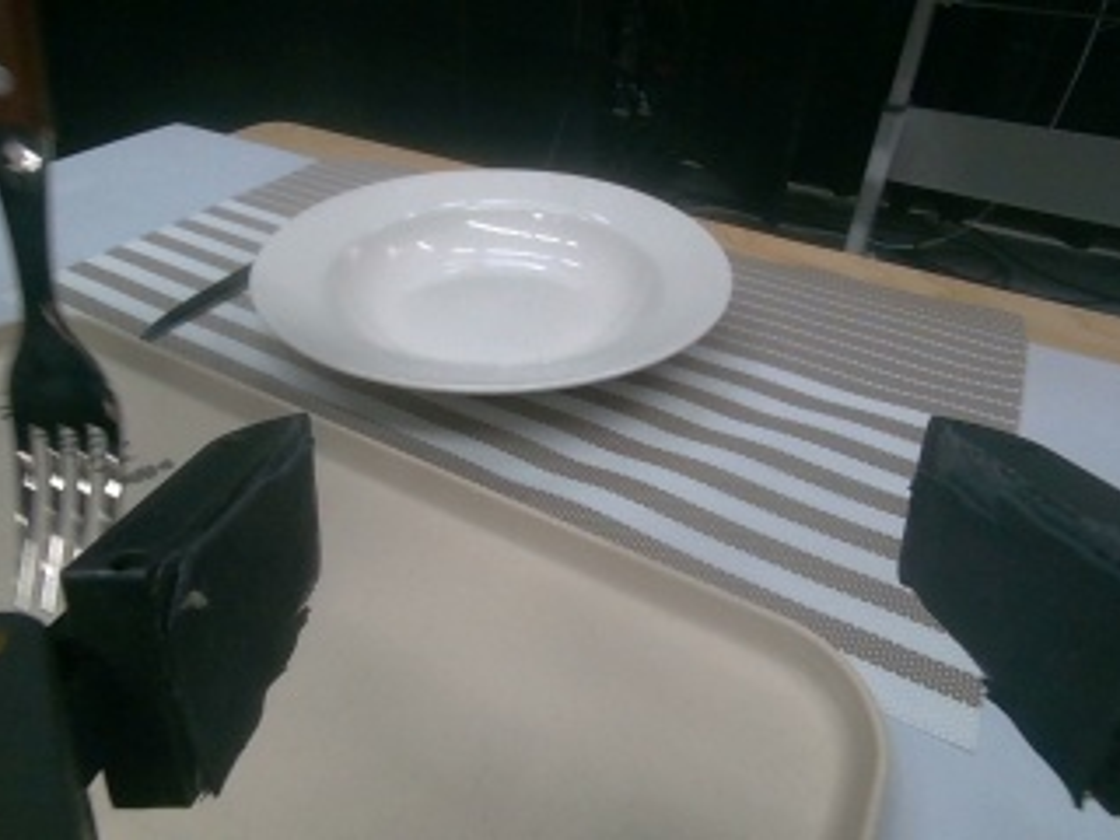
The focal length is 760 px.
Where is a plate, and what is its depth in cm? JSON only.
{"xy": [488, 281], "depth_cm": 38.5}
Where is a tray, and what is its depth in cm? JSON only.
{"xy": [533, 691], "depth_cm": 21.0}
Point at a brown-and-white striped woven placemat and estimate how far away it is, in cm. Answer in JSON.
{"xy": [729, 460], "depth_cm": 28.9}
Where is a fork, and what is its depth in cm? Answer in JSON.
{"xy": [64, 404], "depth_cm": 16.6}
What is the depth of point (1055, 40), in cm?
148.4
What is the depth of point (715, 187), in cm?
189.2
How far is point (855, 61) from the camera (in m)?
1.631
